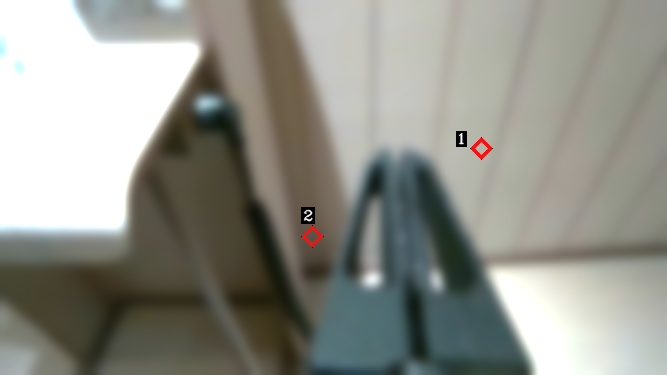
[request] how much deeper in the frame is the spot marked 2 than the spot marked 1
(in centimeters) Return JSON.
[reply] {"value_cm": 19.3}
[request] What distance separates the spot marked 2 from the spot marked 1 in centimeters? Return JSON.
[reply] {"value_cm": 36.5}
